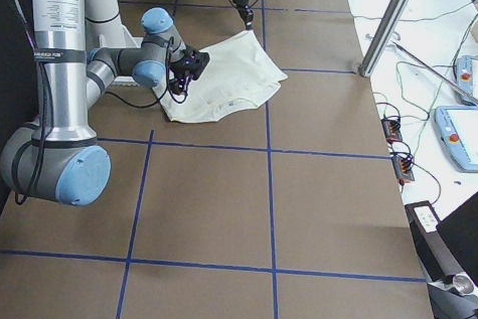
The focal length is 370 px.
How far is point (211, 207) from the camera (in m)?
1.111
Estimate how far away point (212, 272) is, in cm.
100.0
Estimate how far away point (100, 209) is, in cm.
110.4
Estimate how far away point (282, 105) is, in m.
1.352
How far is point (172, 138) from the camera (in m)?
1.262
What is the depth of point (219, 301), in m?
0.958
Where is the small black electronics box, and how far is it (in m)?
(390, 127), 1.376 m
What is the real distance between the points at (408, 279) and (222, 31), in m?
1.143
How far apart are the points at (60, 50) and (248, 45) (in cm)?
101.7
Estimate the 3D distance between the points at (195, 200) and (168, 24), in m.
0.508
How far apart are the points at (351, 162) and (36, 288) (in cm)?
100.5
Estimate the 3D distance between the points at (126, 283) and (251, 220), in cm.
38.9
